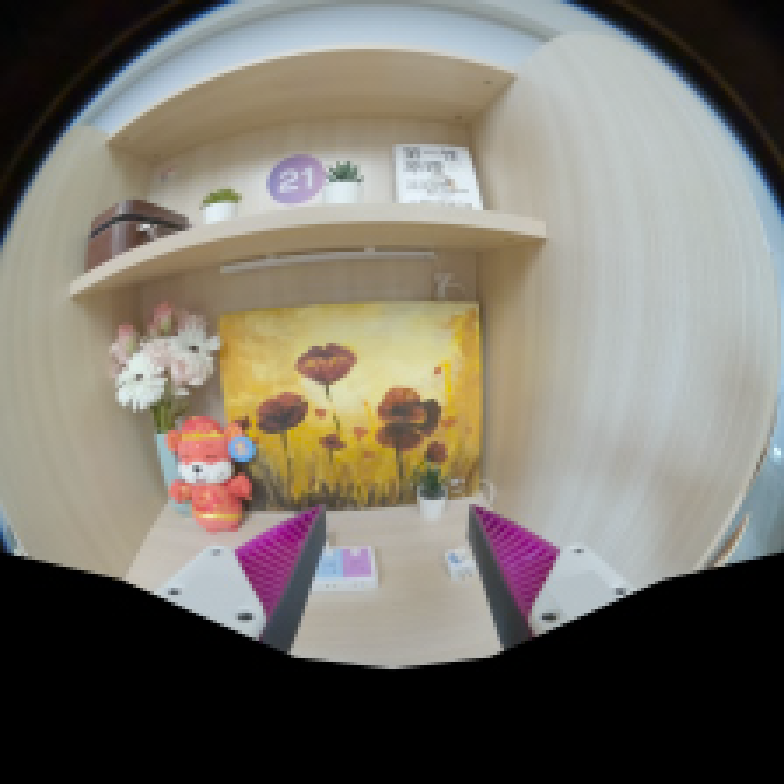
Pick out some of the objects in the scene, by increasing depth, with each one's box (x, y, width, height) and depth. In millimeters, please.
- potted plant: [203, 189, 39, 35]; 335 mm
- potted plant: [322, 161, 42, 42]; 352 mm
- flower bouquet: [108, 301, 112, 133]; 408 mm
- small white box: [444, 546, 32, 35]; 417 mm
- white book: [392, 144, 91, 66]; 459 mm
- red mouse figurine: [168, 416, 88, 116]; 468 mm
- purple round sign: [266, 154, 60, 49]; 473 mm
- light blue vase: [154, 434, 38, 80]; 476 mm
- potted plant: [413, 441, 35, 81]; 551 mm
- yellow poppy painting: [220, 301, 263, 210]; 553 mm

